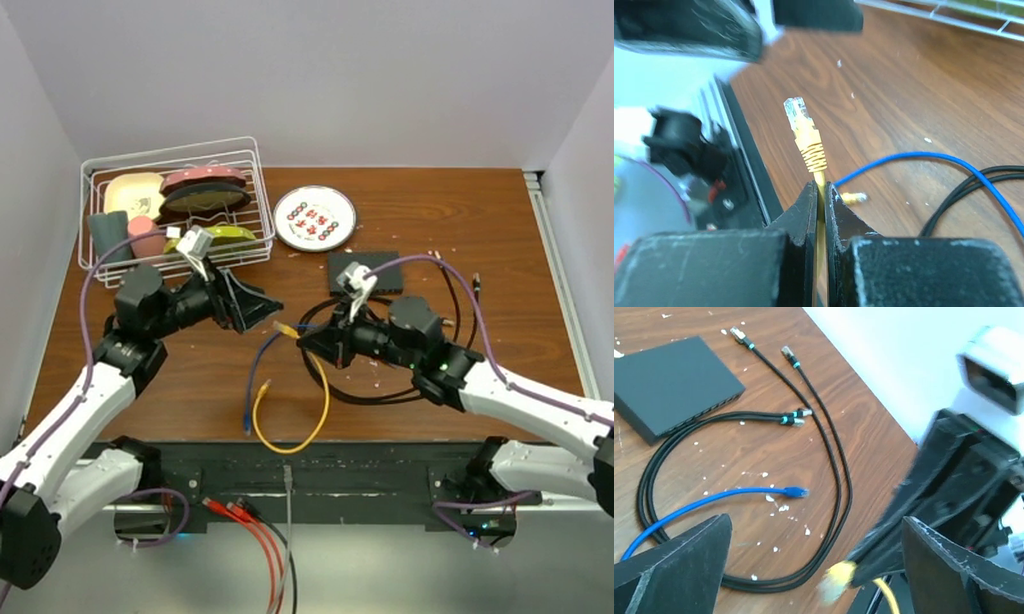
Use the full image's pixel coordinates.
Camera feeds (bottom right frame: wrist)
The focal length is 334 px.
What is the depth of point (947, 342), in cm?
69.7
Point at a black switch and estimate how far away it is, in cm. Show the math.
Location: (665, 379)
Opposite edges: (646, 349), (688, 423)
Span in the image = sqrt((688 - 646)^2 + (423 - 349)^2) = 85 px
Physical span ≈ 10.6 cm
Distance from the camera = focal length * physical span / span in the image = 334 * 10.6 / 85 = 41.7 cm
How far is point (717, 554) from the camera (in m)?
0.130
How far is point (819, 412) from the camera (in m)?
0.601
